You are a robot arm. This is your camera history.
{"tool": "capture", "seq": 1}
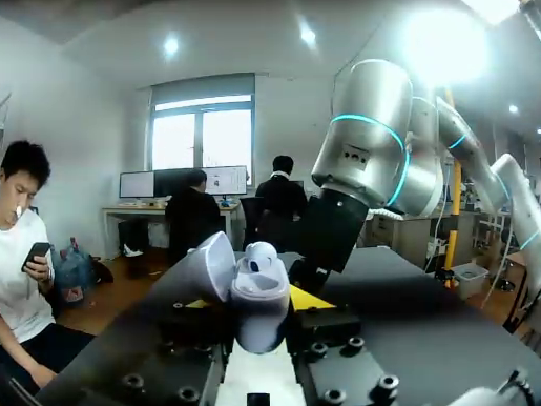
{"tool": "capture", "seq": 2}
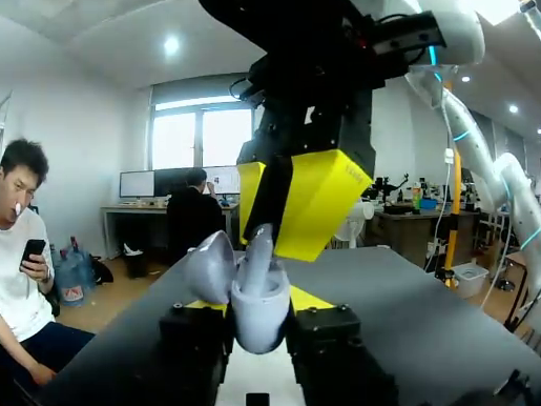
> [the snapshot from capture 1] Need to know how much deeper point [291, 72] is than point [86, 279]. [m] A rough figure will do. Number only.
1.3
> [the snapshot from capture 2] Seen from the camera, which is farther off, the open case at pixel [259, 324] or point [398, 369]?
point [398, 369]
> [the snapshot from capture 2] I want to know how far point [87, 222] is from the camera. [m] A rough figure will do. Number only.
1.9
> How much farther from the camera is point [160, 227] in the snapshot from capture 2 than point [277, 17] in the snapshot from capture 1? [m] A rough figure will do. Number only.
1.1
